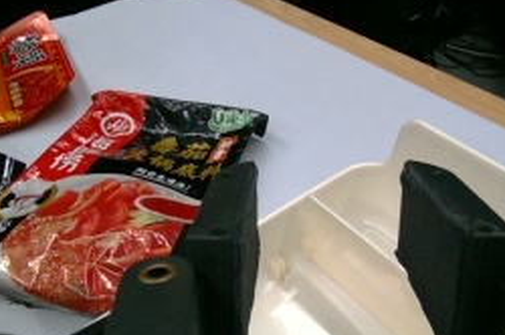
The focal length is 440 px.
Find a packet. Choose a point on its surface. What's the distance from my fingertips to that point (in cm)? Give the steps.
Where the fingertips would meet: at (326, 191), depth ~ 11.2 cm
Packet: at (95, 210), depth ~ 26.9 cm
Ahead = object depth - fingertip depth = 26.9 - 11.2 = 15.7 cm
Right of the fingertips ~ -12.9 cm
Down from the fingertips ~ 2.1 cm
Total distance = sqrt(ahead**2 + right**2 + down**2) = sqrt(15.7**2 + (-12.9)**2 + 2.1**2) = 20.4 cm
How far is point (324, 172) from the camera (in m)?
0.355
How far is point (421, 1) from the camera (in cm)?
172.8
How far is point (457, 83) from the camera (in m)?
0.482
